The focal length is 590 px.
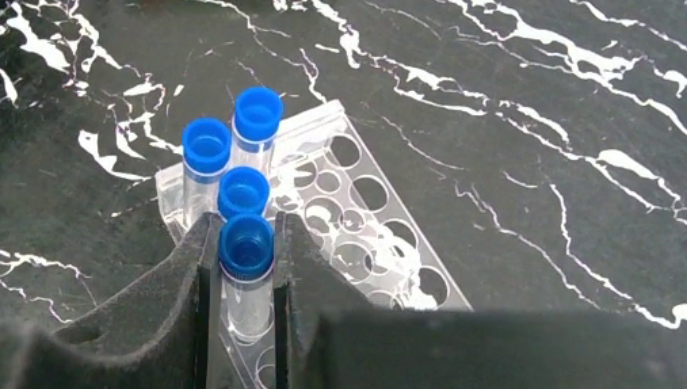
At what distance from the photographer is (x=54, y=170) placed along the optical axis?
8.80 inches

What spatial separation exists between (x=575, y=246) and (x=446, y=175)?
0.06 meters

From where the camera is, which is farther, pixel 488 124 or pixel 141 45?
pixel 488 124

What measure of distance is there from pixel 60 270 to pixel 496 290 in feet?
0.55

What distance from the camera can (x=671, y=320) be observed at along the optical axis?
0.26 meters

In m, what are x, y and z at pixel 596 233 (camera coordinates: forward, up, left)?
(0.266, -0.016, -0.108)

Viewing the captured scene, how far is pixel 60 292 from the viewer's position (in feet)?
0.67

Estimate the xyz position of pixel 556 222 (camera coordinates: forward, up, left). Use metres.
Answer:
(0.264, -0.012, -0.090)

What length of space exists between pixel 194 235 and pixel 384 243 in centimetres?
12.7

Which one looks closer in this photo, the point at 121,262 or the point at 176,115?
the point at 121,262

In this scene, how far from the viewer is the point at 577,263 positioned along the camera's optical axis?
25.8cm

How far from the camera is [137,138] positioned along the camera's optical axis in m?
0.24

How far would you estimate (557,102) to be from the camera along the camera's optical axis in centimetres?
29.4

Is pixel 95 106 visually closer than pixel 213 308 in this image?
No

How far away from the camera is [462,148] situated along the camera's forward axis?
270mm

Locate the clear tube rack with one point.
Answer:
(365,212)

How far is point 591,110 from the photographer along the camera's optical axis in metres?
0.30

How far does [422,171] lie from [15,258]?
167mm

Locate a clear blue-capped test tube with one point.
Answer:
(248, 246)
